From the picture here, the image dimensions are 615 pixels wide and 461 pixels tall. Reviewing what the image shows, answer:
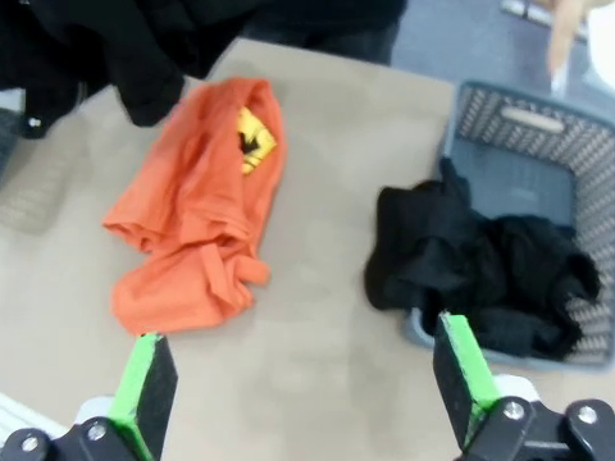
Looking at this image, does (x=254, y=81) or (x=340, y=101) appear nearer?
(x=254, y=81)

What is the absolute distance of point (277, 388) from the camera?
1.675ft

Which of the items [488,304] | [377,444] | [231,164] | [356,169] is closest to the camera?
[488,304]

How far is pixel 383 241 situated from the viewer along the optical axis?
47.3 cm

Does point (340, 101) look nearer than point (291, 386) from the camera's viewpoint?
No

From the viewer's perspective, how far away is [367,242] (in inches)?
22.00

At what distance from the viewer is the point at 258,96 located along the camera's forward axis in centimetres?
56.6

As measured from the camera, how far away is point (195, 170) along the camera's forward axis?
1.711 ft

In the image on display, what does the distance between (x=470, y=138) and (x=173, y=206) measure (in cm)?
39.2

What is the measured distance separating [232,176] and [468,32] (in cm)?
162.7

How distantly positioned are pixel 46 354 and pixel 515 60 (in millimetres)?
1884

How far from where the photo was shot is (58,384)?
1.687 ft

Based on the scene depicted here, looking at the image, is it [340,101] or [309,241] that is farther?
[340,101]

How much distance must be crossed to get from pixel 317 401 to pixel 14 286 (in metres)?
0.43

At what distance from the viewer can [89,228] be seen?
575 millimetres

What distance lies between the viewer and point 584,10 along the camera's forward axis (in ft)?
0.98

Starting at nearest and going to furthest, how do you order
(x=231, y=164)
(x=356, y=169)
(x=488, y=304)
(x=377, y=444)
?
(x=488, y=304), (x=377, y=444), (x=231, y=164), (x=356, y=169)

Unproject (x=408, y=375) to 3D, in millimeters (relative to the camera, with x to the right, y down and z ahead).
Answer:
(115, 168, 510)

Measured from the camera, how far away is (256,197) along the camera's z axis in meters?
0.54

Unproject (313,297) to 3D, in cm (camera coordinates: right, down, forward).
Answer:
(0.6, 7.9, 54.1)

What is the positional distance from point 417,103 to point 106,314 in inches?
19.60

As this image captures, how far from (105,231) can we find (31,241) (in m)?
0.12

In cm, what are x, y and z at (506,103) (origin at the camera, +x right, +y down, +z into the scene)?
(23.5, -15.0, 50.2)
